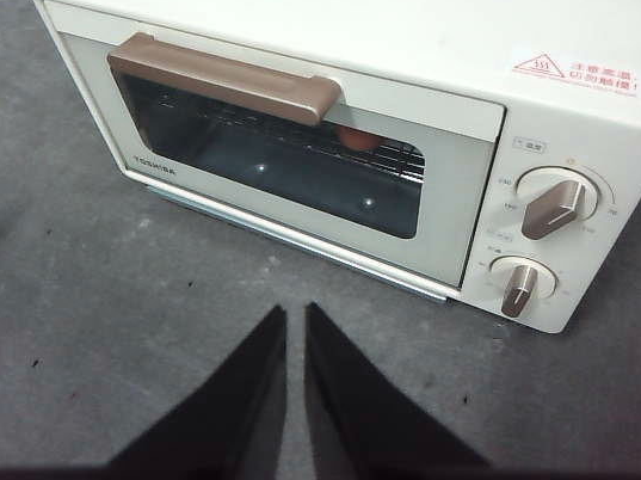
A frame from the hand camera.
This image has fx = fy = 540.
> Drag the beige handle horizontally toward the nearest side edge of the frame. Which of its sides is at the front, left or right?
left
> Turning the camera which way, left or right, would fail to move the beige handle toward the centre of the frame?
right
